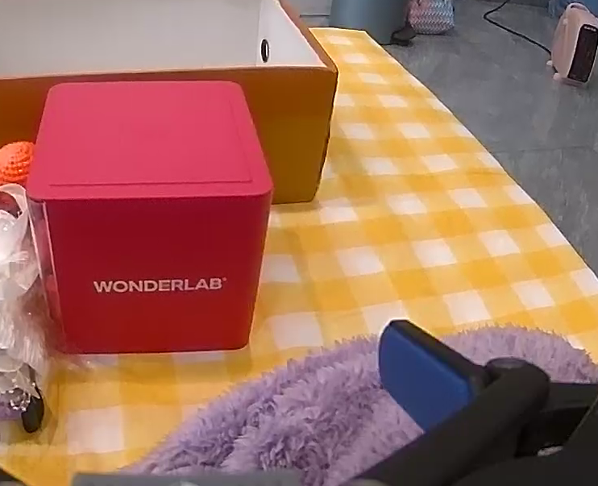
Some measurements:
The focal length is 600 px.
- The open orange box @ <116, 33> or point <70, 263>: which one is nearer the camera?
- point <70, 263>
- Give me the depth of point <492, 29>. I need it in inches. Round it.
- 84in
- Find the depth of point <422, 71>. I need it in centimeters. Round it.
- 174cm
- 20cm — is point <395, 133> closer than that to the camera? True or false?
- false
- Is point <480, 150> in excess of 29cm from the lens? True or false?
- true
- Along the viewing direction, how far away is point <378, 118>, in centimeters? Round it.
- 60cm
